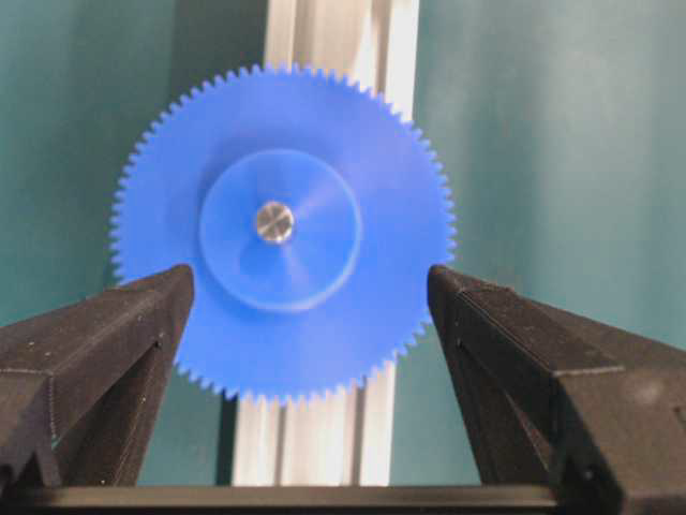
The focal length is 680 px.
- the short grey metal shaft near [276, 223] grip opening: 1.0 cm
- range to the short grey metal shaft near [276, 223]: 20.2 cm
